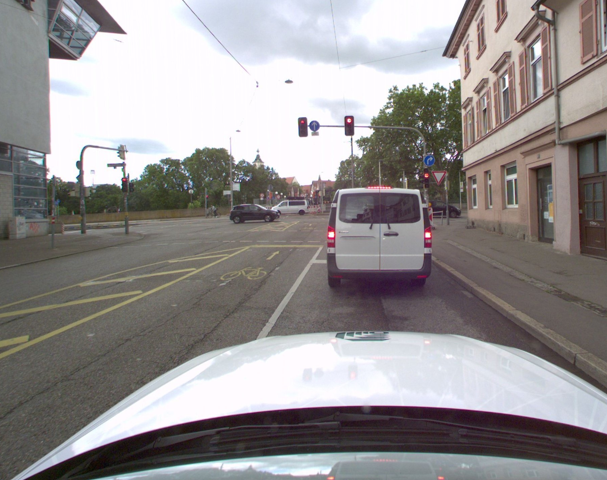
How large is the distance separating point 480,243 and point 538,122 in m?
4.38

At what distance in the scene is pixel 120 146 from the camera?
29.6m

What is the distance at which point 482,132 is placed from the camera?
47.3 ft

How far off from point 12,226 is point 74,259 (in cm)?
999

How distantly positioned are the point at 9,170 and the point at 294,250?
17303 mm

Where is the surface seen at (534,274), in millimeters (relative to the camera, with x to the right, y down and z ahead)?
(4834, 727, 6211)

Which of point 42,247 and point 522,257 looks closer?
point 522,257

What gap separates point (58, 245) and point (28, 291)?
10330 millimetres

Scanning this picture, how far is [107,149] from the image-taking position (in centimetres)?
2682

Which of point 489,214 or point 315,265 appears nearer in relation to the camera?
point 315,265

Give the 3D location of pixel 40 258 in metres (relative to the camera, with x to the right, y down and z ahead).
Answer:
(-8.78, 0.51, 13.04)

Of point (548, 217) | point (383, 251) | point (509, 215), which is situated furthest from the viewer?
point (509, 215)

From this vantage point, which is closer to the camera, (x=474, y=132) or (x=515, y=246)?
(x=515, y=246)

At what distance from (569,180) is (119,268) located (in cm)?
1225

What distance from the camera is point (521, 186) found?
34.9 feet

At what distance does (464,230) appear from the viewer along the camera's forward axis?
15.3m

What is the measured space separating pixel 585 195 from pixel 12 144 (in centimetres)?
2378

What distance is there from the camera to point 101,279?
26.2 ft

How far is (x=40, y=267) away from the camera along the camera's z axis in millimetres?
10771

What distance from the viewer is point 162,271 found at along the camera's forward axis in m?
8.61

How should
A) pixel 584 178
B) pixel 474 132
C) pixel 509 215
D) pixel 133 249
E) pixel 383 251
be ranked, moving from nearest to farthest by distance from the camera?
pixel 383 251, pixel 584 178, pixel 509 215, pixel 133 249, pixel 474 132

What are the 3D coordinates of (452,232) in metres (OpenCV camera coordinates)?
(7.19, -0.35, 14.69)

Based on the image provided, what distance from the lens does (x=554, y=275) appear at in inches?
236
